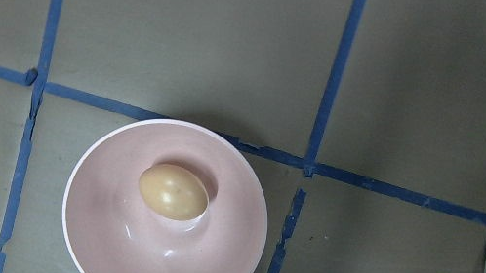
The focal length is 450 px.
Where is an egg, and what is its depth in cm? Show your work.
Location: (171, 189)
Edges: (140, 175), (206, 208)
Size in pixels = √((206 - 140)² + (208 - 175)²) = 74 px
Physical size ≈ 5.5 cm
Depth = focal length · physical size / size in pixels = 450 · 5.5 / 74 = 33.4 cm
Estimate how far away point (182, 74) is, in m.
0.353
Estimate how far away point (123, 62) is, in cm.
35.8
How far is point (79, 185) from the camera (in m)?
0.328
